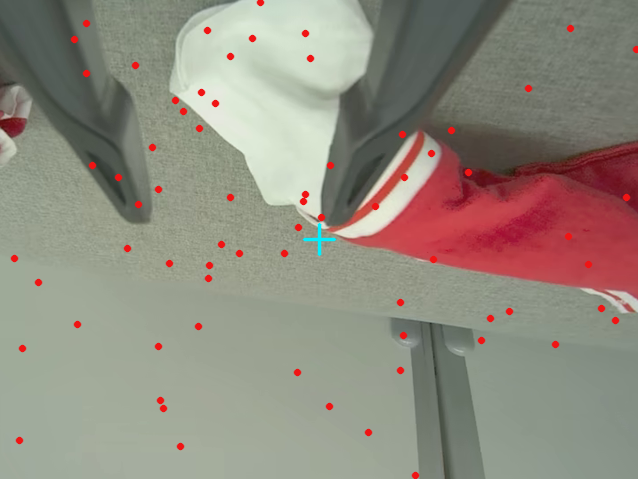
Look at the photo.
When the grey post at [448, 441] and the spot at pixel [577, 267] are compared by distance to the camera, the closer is the spot at pixel [577, 267].
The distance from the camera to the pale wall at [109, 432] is 504 millimetres.
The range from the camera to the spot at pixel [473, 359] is 643 millimetres.
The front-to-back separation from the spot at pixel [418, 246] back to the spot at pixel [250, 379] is 399 millimetres.
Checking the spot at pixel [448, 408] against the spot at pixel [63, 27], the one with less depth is the spot at pixel [63, 27].
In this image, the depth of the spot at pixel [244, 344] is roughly 606 millimetres.
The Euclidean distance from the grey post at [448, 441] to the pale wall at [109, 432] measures 423 millimetres.
